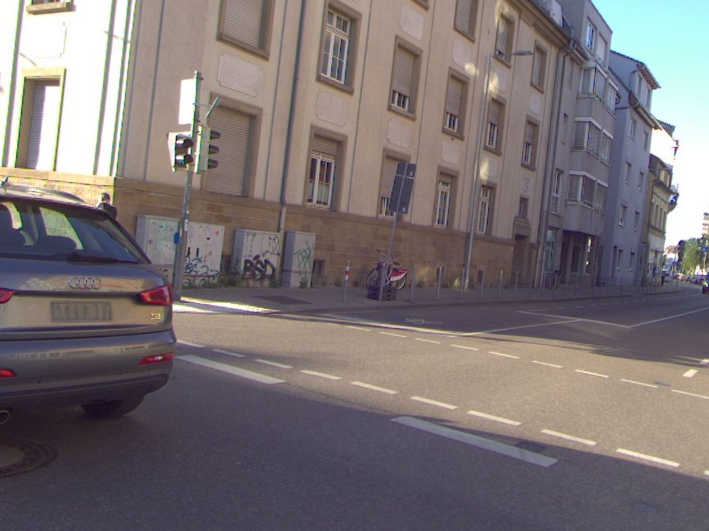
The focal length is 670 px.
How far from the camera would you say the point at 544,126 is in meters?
30.4

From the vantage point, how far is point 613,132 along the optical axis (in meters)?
36.5

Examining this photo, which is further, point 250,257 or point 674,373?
point 250,257

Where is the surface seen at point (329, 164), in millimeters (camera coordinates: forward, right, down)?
(18967, -660, -2745)

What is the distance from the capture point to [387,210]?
2159cm

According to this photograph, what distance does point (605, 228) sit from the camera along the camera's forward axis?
41.8 meters

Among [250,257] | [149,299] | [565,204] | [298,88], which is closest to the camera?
[149,299]

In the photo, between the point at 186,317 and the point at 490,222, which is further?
the point at 490,222

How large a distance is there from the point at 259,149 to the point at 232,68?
1.92 meters

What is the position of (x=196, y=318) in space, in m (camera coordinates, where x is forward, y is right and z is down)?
(4.38, -0.97, 0.32)

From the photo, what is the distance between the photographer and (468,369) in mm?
8741

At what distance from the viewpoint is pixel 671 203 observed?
59761mm

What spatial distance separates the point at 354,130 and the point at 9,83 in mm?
8242

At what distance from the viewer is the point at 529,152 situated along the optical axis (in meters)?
30.0

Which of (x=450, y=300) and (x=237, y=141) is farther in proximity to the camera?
(x=450, y=300)

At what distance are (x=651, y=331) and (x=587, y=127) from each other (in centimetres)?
1854

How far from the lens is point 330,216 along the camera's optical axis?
18686 millimetres

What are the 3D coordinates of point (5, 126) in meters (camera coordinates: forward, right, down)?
(15.95, -7.59, -2.95)

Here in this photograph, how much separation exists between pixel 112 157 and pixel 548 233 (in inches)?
938

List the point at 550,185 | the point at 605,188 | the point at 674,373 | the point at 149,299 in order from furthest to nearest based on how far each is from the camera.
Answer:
the point at 605,188, the point at 550,185, the point at 674,373, the point at 149,299

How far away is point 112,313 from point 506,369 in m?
6.13

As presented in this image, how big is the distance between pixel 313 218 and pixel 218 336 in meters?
8.84

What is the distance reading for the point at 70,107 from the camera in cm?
1456
